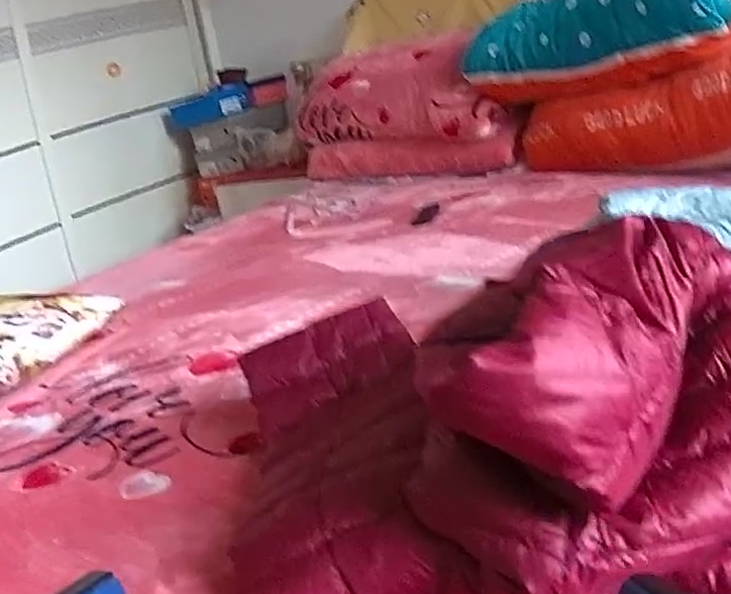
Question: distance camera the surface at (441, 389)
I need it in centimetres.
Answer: 29.3 cm

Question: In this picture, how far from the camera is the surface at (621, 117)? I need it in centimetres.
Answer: 140.9 cm

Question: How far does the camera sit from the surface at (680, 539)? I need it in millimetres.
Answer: 306 mm

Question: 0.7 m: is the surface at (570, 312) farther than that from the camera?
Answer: no

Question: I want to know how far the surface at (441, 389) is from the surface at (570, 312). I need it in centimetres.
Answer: 6.4 cm

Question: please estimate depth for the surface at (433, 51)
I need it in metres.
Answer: 1.783 m

